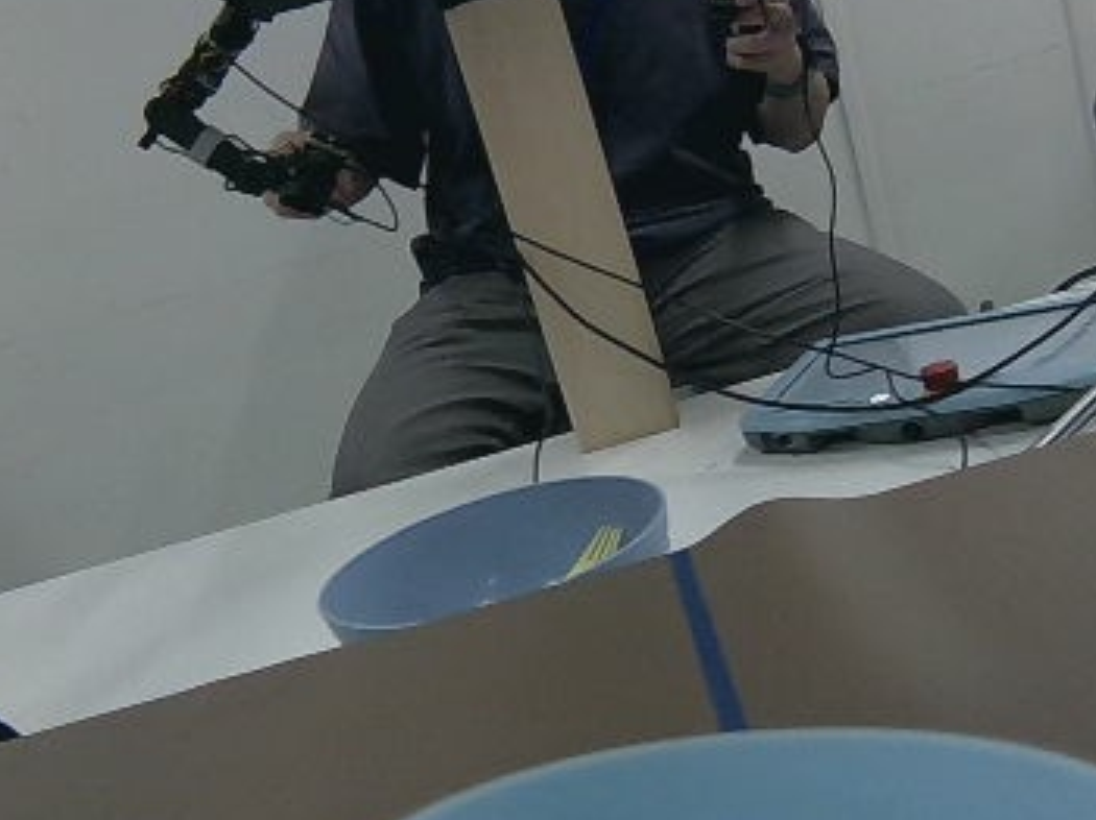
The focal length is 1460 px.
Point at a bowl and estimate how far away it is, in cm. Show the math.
Position in the image: (490, 549)
Endpoints: (320, 599), (663, 499)
Size in the image = sqrt((663 - 320)**2 + (599 - 499)**2) = 357 px
True size ~ 19.5 cm
Distance = focal length * true size / size in the image = 1460 * 19.5 / 357 = 79.7 cm
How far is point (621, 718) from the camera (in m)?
0.540
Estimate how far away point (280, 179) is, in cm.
141.3
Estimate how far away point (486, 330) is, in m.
1.529
